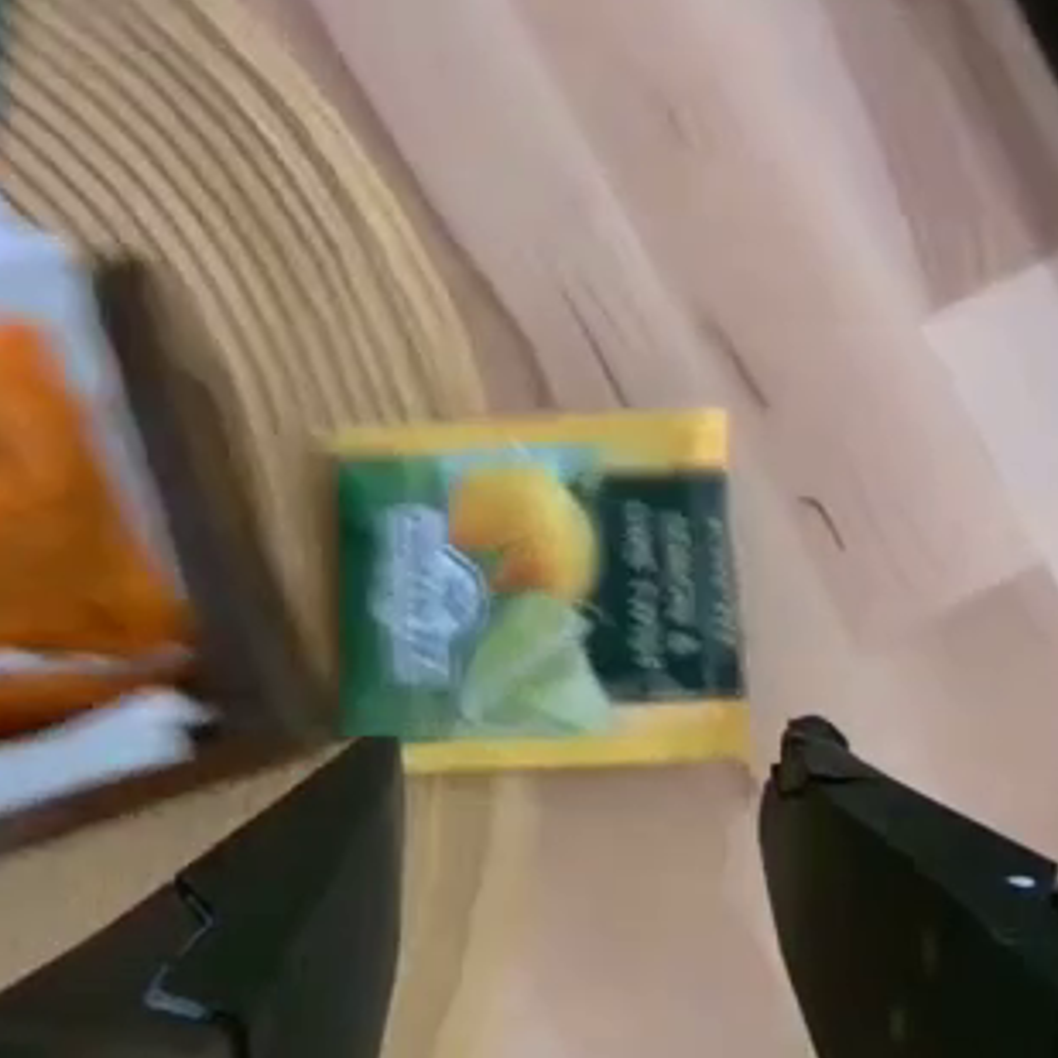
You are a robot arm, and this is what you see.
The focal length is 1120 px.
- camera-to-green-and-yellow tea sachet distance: 211 mm
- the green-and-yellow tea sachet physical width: 75 mm
